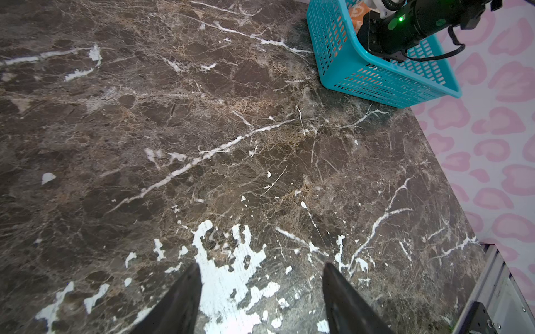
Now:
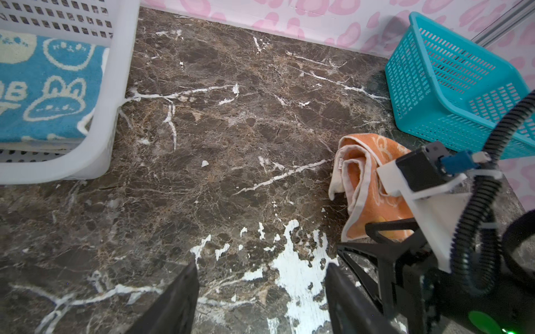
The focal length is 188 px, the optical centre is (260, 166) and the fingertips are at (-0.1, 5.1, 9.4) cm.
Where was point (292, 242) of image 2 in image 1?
[205, 249]
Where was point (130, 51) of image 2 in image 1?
out of view
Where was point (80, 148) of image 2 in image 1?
out of view
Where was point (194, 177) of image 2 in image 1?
[29, 203]
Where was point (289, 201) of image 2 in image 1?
[197, 200]
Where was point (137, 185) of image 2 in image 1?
out of view
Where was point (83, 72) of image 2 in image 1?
out of view
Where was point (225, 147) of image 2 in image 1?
[85, 146]
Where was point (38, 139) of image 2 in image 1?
out of view
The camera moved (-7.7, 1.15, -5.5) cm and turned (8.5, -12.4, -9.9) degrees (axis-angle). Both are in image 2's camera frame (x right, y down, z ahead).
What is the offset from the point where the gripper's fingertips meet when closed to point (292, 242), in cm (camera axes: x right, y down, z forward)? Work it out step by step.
Match in image 1: (205, 249)
Lens distortion: small
Corrected for the turn = (205, 249) rotated by (-8.5, 12.4, 9.9) degrees = (229, 272)
Shift in x = 229 − 292 = -63 px
Pixels from centre = 229 − 260 = -31 px
Depth = (focal length × move right − pixels from centre × move ahead) ÷ shift = (188 × (-7.7) − (-31) × (-5.5)) ÷ (-63) = (-1447.6 − 170.5) ÷ (-63) = -1618.1 ÷ (-63) = 25.7 cm
Right of the camera ≈ 4.4 cm
Down from the camera ≈ 9.7 cm
From the fingertips = (right, down, depth) − fingertips = (4.4, 9.7, 25.7) − (-0.1, 5.1, 9.4) = (4.5, 4.6, 16.3) cm
Between the fingers? no
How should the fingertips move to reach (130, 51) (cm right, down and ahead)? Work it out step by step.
Match in image 1: out of view, so can't triangulate
Depth ≈ 17.0 cm
Right of the camera ≈ -11.8 cm
Down from the camera ≈ -9.8 cm
From the fingertips = (right, down, depth) − fingertips = (-11.8, -9.8, 17.0) − (-0.1, 5.1, 9.4) = (-11.7, -14.9, 7.6) cm
Between the fingers? no
